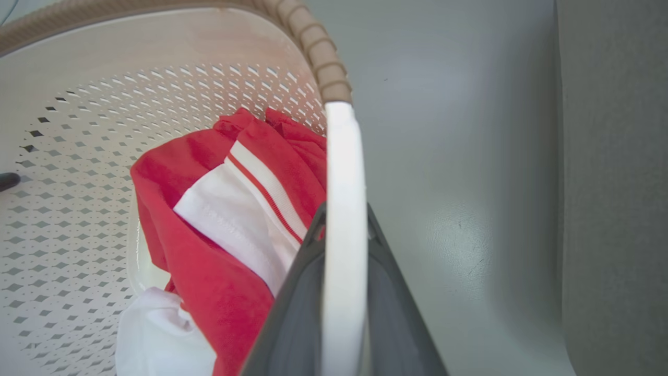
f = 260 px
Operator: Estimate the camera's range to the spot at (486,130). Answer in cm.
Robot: 25.6 cm
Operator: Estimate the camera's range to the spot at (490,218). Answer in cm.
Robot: 25.2 cm
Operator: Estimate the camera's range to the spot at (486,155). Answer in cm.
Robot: 25.5 cm
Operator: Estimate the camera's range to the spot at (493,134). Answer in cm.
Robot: 25.6 cm
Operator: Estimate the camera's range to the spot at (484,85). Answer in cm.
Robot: 25.7 cm
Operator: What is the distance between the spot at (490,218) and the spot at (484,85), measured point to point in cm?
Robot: 13.5 cm
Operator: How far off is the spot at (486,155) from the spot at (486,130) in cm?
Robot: 2.5 cm
